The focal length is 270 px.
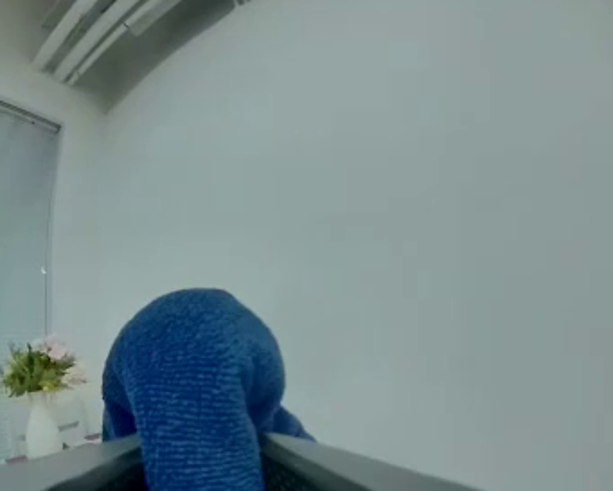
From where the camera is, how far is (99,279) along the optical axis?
1090mm

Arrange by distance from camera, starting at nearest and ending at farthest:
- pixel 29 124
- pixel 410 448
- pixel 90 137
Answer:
pixel 410 448, pixel 29 124, pixel 90 137

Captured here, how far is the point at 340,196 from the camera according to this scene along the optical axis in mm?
820

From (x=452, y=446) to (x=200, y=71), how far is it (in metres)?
1.696

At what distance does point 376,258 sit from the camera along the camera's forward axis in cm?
75.1

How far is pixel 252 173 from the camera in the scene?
93.6cm

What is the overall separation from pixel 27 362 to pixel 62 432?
622 millimetres

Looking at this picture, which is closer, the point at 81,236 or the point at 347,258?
the point at 347,258

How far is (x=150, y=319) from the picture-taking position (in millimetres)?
73

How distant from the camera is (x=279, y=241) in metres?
0.845

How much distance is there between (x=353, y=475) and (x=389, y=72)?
104.9 centimetres

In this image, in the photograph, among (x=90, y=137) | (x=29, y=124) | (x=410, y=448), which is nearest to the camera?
(x=410, y=448)

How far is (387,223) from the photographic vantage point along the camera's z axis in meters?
0.764

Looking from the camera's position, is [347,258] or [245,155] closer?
[347,258]

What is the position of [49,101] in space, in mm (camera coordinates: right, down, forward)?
(-1372, -944, 1067)

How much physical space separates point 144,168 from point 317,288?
100.6cm

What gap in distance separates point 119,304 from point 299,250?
2.864 ft

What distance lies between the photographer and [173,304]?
0.079m

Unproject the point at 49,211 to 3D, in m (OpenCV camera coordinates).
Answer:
(-1.223, -0.238, 0.958)

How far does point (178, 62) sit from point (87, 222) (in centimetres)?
100.7

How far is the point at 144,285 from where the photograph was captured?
0.981 m

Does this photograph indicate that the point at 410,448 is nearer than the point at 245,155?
Yes

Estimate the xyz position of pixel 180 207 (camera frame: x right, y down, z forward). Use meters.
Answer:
(-0.487, -0.166, 1.008)
